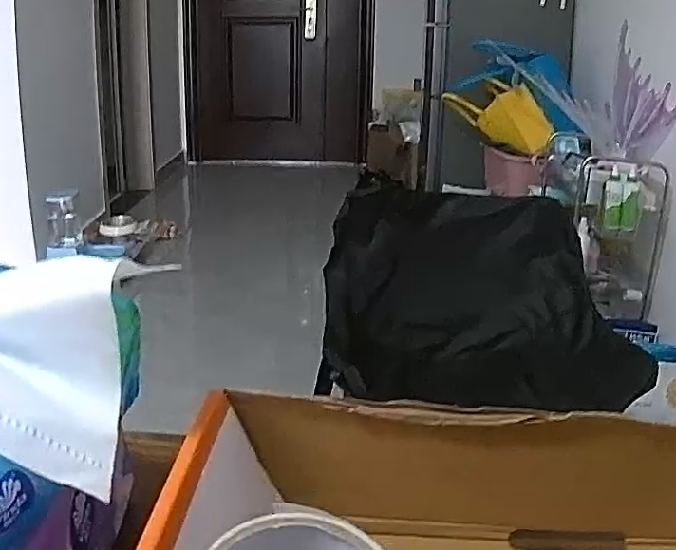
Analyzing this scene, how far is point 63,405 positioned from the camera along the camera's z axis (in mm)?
223

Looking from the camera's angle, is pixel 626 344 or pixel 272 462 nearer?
pixel 272 462

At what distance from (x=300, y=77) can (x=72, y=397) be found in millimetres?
4366

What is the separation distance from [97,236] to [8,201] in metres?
0.436

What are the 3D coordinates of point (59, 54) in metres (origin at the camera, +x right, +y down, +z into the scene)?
(-1.090, -0.923, 2.615)

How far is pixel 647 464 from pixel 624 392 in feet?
2.792

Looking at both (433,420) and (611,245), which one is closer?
(433,420)

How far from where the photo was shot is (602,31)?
2.269 metres

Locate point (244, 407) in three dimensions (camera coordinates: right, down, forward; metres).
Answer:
(-0.039, 0.055, 0.289)

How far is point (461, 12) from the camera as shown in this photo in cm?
260.6

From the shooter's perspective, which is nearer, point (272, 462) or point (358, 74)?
point (272, 462)

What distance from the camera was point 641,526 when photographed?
299 millimetres

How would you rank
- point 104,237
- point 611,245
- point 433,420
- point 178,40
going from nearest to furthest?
point 433,420, point 611,245, point 104,237, point 178,40

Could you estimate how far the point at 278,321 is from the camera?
2345 millimetres

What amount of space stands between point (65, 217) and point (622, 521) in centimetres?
252.7

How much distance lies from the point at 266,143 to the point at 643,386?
3.760 meters

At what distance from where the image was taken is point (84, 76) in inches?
114.44

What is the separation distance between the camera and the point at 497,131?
8.014 ft

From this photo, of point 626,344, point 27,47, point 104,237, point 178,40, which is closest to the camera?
point 626,344

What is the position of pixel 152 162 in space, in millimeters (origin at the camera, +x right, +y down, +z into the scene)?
(-990, -627, 3738)

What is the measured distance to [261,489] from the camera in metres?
0.289

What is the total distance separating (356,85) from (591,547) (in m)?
4.312

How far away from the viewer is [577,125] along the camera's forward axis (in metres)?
2.015
